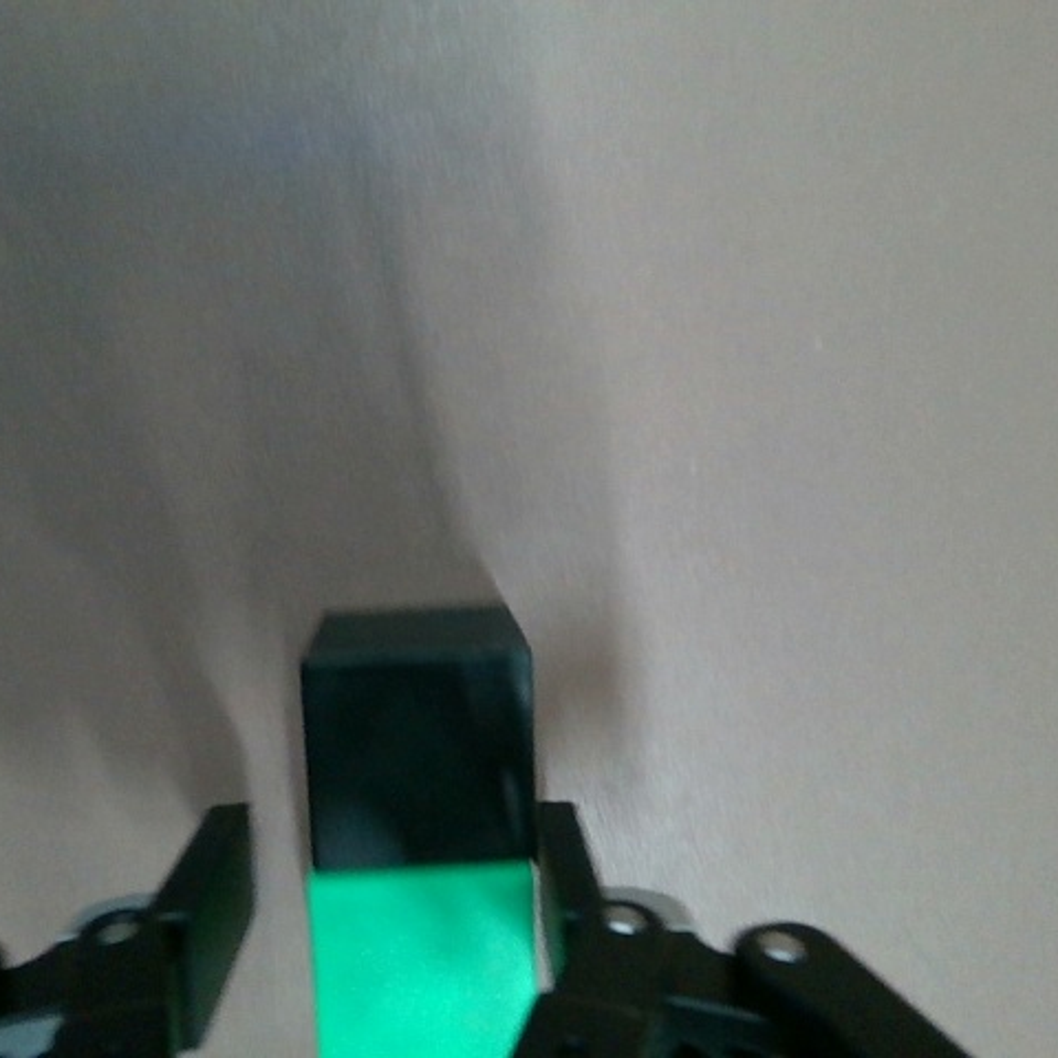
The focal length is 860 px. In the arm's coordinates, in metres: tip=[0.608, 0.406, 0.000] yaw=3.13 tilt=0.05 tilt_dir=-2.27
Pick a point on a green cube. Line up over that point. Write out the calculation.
Green cube: at (419, 959)
Spot straight below the gripper: (392, 842)
Offset right in the image ≈ 0.005 m
Offset up in the image ≈ -0.001 m
Image right, in the arm's axes = (cos(yaw), sin(yaw)) = (cos(3.13), sin(3.13)) = (-1.000, 0.012)
Image up, in the arm's axes = (-sin(yaw), cos(yaw)) = (-0.012, -1.000)
Move = offset right * image right + offset up * image up = 0.005 * (-1.000, 0.012) + (-0.001) * (-0.012, -1.000) = (-0.005, 0.001) m
Target = tip + move = (0.608, 0.406) + (-0.005, 0.001) = (0.603, 0.407) m
Length of the move = sqrt((-0.005)^2 + 0.001^2) = 0.005 m
Lined up before the move (within 0.02 m)? 0.005 < 0.02, so yes
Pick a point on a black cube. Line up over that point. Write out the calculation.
Black cube: at (415, 739)
Spot straight below the gripper: (392, 842)
Offset right in the image ≈ 0.006 m
Offset up in the image ≈ 0.032 m
Image right, in the arm's axes = (cos(yaw), sin(yaw)) = (cos(3.13), sin(3.13)) = (-1.000, 0.012)
Image up, in the arm's axes = (-sin(yaw), cos(yaw)) = (-0.012, -1.000)
Move = offset right * image right + offset up * image up = 0.006 * (-1.000, 0.012) + 0.032 * (-0.012, -1.000) = (-0.006, -0.032) m
Target = tip + move = (0.608, 0.406) + (-0.006, -0.032) = (0.602, 0.374) m
Length of the move = sqrt((-0.006)^2 + (-0.032)^2) = 0.033 m
Lined up before the move (within 0.02 m)? 0.033 >= 0.02, so no
